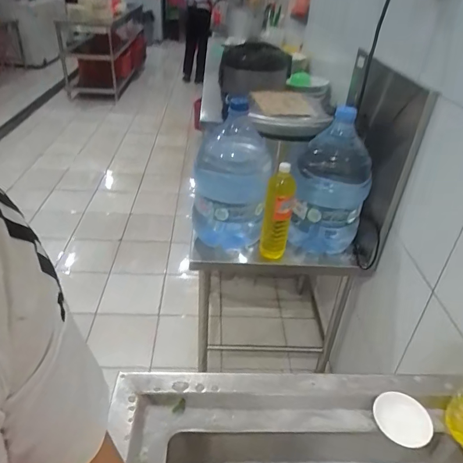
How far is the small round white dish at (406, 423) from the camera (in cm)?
63.3
